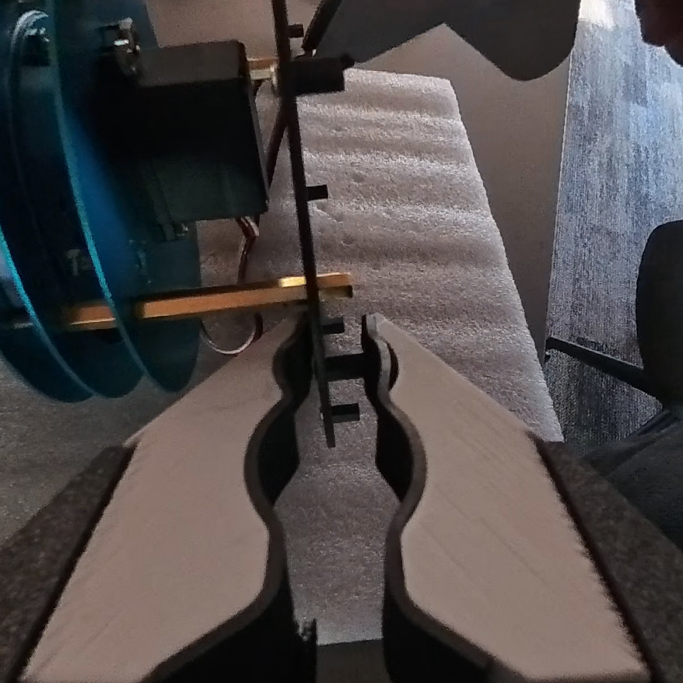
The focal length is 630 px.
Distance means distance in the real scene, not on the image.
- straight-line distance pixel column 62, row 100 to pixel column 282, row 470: 8.0 cm
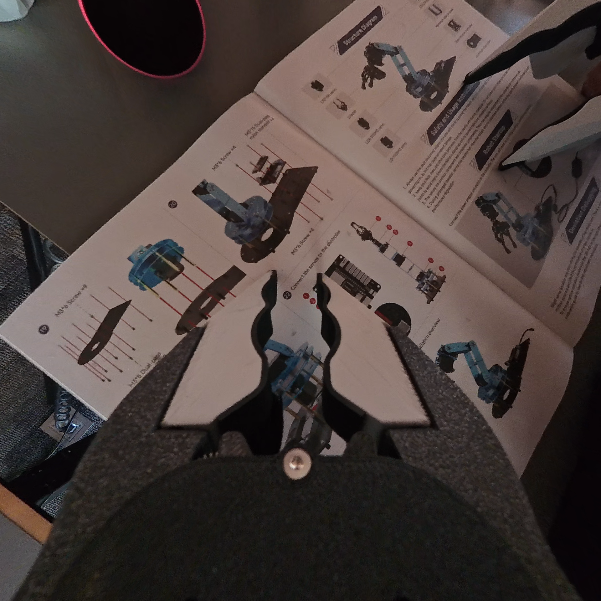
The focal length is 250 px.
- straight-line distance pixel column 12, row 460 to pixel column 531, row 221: 159.7 cm
